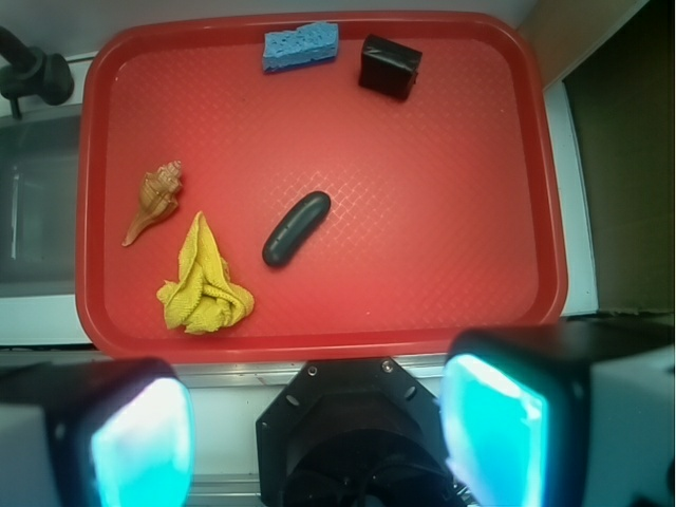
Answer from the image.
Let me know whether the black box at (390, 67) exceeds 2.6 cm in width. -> Yes
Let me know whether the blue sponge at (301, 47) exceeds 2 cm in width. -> Yes
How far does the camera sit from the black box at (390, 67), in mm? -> Around 269 mm
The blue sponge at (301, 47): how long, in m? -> Around 0.065 m
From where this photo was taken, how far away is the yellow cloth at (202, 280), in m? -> Around 0.264 m
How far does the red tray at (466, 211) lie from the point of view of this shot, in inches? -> Around 11.7 in
